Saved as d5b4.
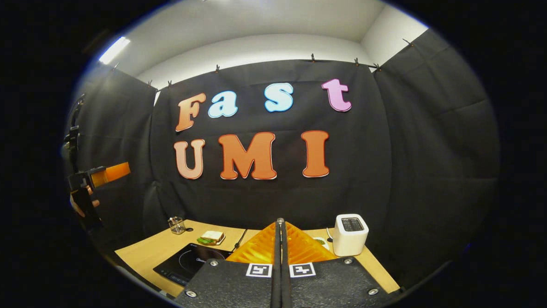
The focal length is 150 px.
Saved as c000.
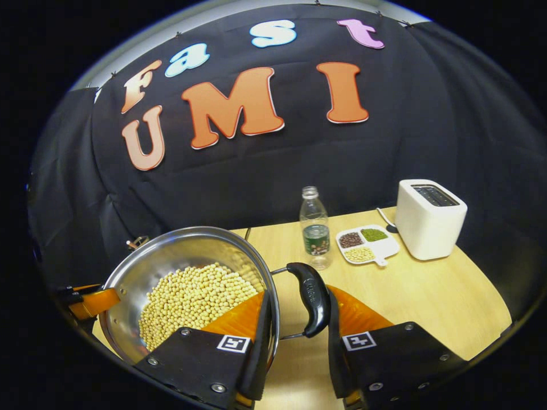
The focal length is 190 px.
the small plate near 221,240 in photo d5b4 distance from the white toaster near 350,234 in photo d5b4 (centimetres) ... 60.1
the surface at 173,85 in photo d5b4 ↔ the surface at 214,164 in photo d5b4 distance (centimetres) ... 90.6
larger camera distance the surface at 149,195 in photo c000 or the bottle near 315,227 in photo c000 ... surface at 149,195 in photo c000
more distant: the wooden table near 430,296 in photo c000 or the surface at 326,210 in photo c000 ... surface at 326,210 in photo c000
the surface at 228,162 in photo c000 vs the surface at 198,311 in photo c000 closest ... surface at 198,311 in photo c000
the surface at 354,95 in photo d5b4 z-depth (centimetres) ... 82.4
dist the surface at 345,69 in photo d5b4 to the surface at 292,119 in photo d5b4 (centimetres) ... 64.9
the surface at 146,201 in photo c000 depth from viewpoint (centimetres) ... 70.8
